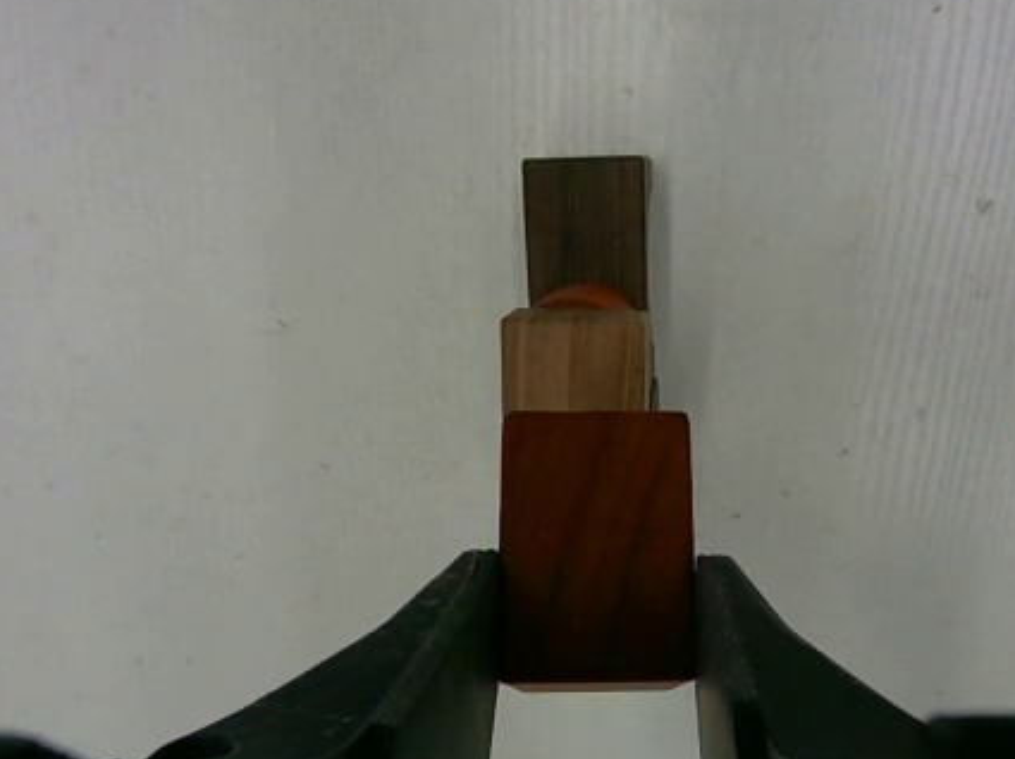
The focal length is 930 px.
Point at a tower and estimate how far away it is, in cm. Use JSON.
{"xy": [581, 342], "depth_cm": 19.4}
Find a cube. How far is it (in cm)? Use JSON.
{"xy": [595, 511], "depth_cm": 15.1}
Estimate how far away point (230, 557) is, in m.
0.296
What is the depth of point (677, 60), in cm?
24.9
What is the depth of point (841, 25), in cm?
24.2
